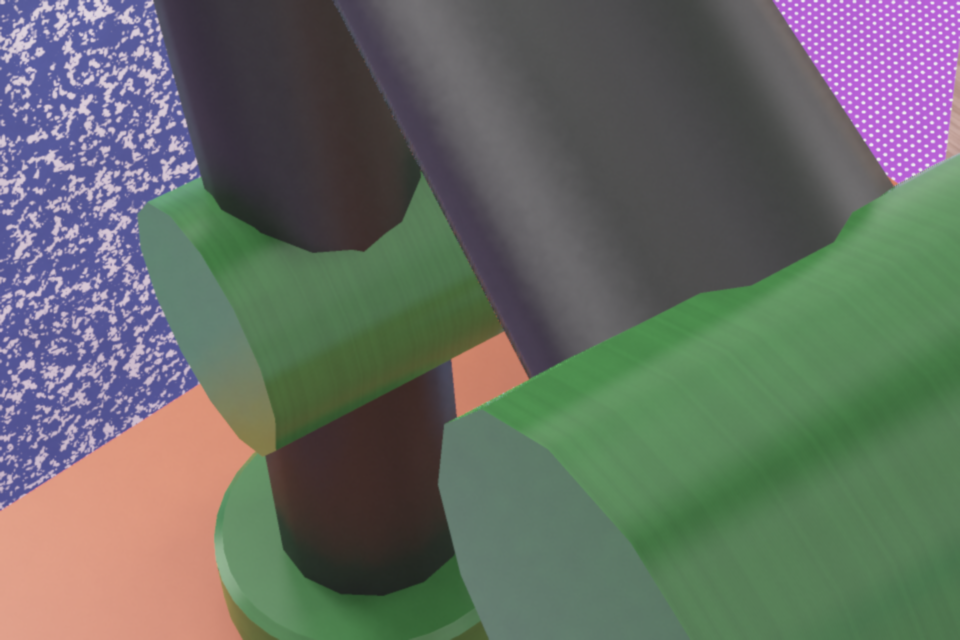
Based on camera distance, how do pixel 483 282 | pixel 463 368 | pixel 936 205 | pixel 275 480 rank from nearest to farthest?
pixel 936 205 → pixel 483 282 → pixel 275 480 → pixel 463 368

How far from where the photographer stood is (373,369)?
861mm

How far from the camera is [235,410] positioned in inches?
35.11

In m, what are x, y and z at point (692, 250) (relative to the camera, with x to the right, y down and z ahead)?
(0.037, -0.012, 0.424)

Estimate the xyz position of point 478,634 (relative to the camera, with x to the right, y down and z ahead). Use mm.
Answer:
(-1, 126, 983)

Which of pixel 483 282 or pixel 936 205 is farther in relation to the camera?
pixel 483 282

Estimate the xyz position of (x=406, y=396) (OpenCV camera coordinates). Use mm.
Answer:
(-27, 28, 902)

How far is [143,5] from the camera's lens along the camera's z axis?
1.460 m

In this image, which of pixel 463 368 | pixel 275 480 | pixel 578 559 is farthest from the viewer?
pixel 463 368

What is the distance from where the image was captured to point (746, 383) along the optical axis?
15.48 inches

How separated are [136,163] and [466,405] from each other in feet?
1.663

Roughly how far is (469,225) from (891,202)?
8.2 cm

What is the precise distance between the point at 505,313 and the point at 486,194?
2.3cm

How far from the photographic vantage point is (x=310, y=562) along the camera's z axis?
0.980 metres

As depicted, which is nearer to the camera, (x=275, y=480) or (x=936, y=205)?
(x=936, y=205)

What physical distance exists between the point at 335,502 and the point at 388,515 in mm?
22

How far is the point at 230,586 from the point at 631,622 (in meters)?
0.620

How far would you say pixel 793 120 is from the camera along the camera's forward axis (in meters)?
0.443

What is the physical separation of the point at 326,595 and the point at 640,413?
0.608m

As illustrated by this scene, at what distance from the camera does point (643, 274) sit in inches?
16.78

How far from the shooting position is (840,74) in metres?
2.281

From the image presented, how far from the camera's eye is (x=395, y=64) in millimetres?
483
